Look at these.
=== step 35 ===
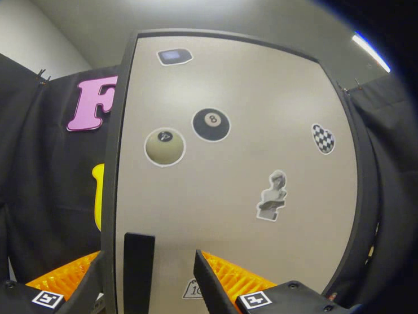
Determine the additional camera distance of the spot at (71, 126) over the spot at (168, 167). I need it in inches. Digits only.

22

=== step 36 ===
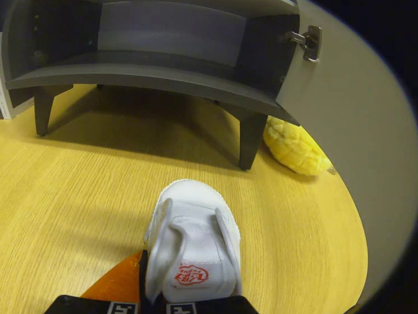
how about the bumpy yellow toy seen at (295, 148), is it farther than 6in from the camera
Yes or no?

yes

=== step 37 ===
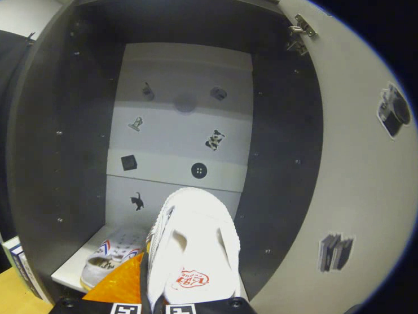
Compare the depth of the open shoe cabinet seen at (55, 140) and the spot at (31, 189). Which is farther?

open shoe cabinet seen at (55, 140)

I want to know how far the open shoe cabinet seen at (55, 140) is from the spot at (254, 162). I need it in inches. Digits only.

15

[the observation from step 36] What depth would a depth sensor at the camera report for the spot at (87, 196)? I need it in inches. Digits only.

7

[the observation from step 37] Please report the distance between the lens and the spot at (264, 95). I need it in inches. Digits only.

15

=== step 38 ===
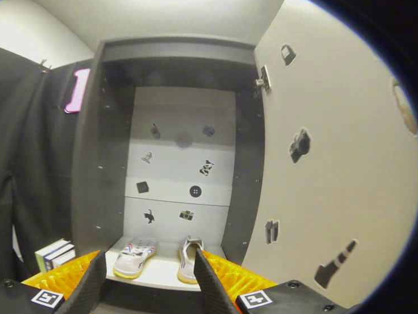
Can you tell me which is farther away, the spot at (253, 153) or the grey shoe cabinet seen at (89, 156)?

spot at (253, 153)

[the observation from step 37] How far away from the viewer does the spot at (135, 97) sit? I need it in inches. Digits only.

17

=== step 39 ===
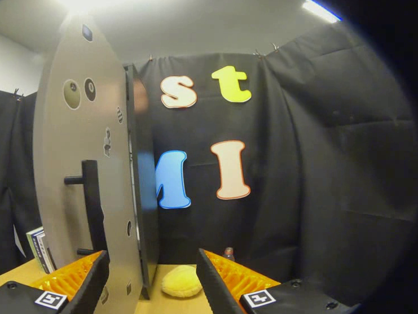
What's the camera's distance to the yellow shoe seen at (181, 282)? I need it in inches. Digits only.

20

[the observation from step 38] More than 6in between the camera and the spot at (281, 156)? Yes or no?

yes

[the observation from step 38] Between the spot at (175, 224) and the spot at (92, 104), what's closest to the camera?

spot at (92, 104)

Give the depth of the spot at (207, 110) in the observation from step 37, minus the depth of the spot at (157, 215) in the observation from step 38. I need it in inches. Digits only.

-4

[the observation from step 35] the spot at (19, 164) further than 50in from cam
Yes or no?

no

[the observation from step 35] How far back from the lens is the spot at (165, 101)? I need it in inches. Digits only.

8

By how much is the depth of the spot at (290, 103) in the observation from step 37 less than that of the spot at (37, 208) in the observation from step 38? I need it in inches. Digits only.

11

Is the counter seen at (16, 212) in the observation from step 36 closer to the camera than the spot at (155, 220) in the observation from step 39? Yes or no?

yes

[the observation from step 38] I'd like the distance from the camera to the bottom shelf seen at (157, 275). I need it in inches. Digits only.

13

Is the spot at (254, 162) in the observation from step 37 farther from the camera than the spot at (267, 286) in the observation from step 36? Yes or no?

yes

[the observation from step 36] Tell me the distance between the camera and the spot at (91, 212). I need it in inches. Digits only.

6

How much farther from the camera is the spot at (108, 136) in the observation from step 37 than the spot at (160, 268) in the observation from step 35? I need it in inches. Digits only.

10

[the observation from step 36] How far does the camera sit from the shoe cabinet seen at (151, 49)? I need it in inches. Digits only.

14

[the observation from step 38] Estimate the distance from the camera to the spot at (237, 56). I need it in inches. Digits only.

14

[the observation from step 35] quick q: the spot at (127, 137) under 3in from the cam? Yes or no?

no

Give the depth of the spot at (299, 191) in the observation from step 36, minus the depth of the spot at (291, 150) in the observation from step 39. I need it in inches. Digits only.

-21

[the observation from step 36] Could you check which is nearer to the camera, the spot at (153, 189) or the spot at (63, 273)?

spot at (63, 273)

